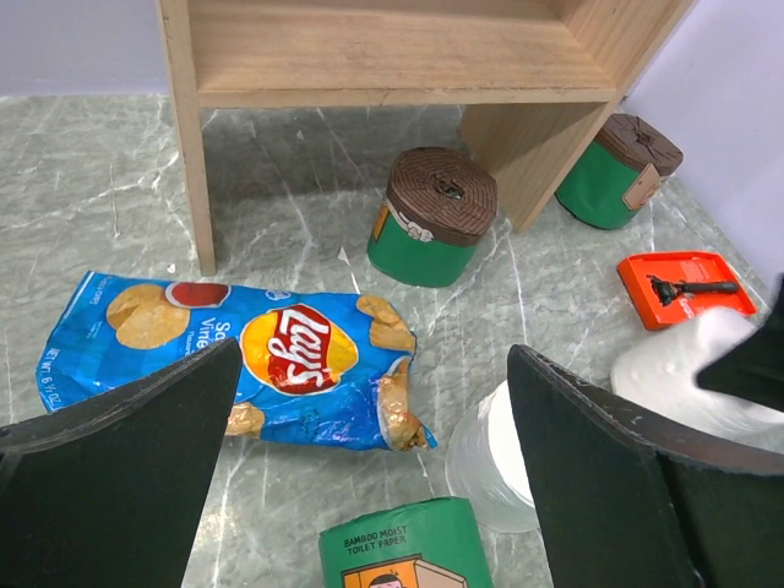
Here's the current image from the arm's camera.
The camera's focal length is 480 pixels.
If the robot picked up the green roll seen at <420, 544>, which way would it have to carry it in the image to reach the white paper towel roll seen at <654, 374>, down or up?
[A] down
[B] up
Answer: B
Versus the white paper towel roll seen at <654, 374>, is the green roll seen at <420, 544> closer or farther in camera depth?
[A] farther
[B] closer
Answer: B
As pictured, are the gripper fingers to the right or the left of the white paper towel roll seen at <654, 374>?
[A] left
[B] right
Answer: A
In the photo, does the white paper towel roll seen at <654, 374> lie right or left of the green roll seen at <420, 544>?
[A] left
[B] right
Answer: B
